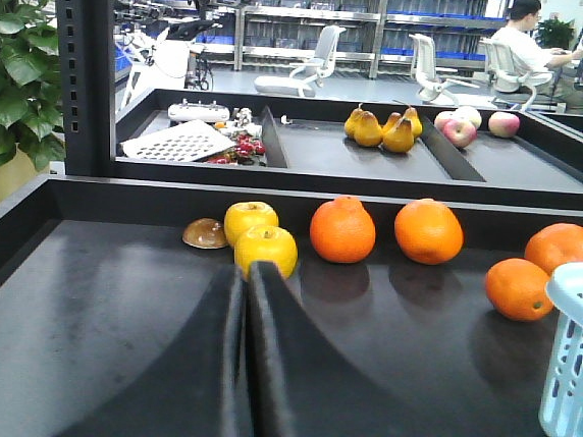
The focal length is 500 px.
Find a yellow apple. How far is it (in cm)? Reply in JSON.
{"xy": [265, 251], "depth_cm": 63.6}
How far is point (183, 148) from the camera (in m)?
1.125
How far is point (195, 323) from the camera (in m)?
0.087
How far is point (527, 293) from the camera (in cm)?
60.9
